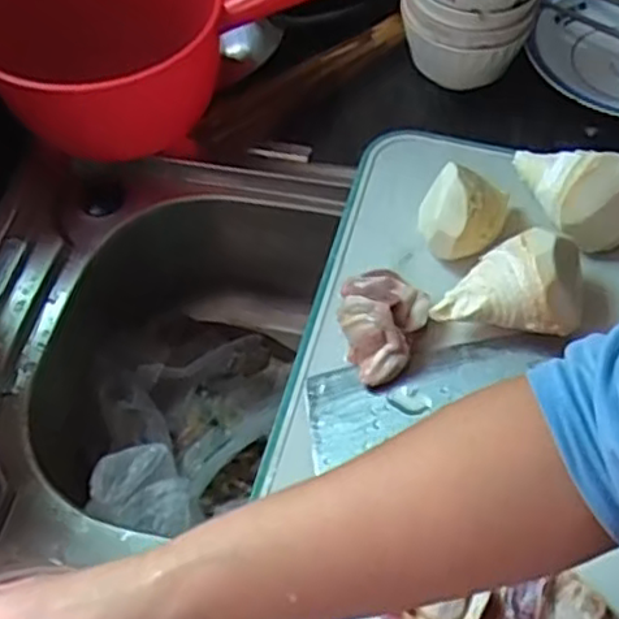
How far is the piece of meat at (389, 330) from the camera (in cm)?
56.1
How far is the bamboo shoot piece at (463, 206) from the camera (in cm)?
59.1
